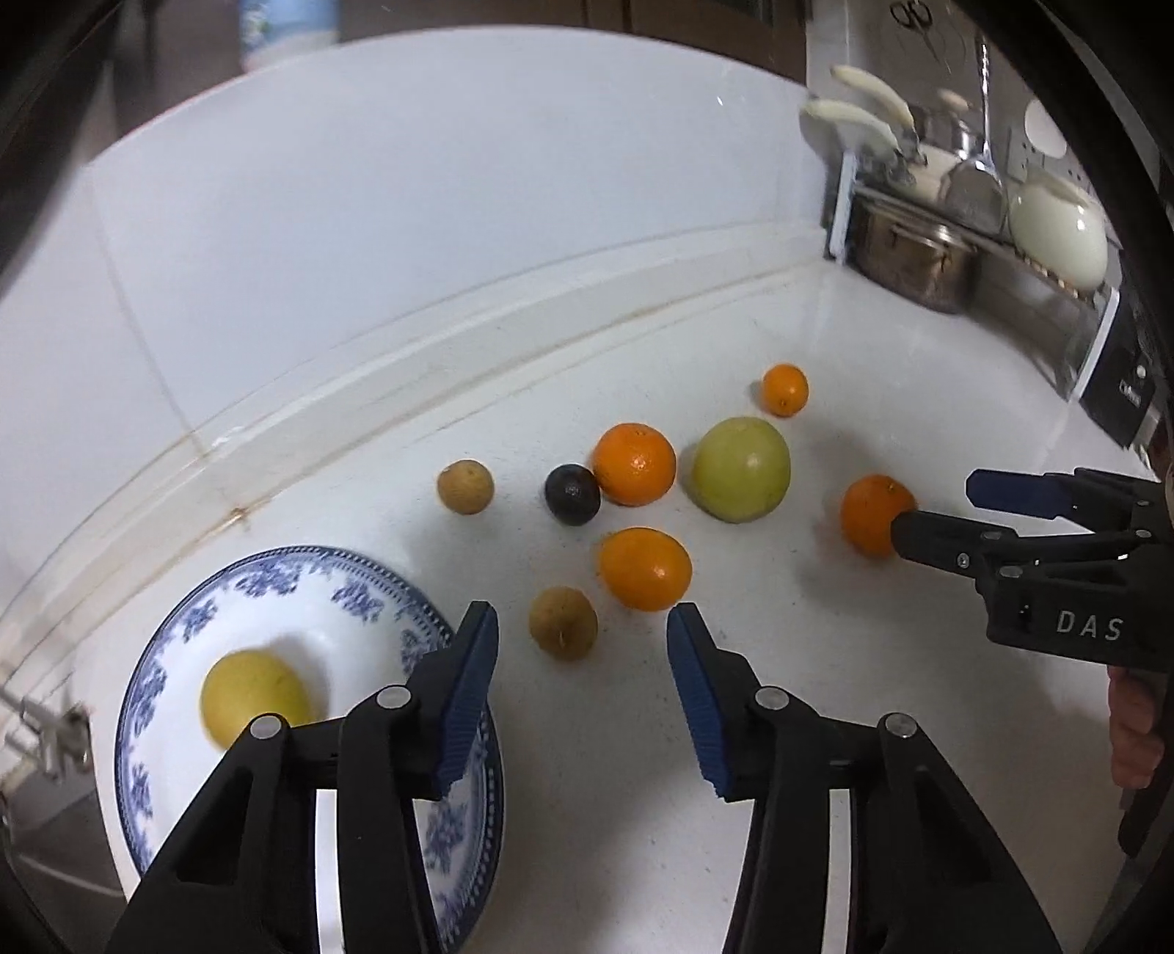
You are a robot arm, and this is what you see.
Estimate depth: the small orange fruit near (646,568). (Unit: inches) Roughly 6.6in
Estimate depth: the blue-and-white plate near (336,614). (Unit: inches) Roughly 6.9in
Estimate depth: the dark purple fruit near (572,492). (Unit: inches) Roughly 7.9in
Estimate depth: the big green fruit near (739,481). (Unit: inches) Roughly 7.4in
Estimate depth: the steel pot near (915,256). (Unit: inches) Roughly 14.8in
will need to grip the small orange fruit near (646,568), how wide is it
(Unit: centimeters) Roughly 3.6cm
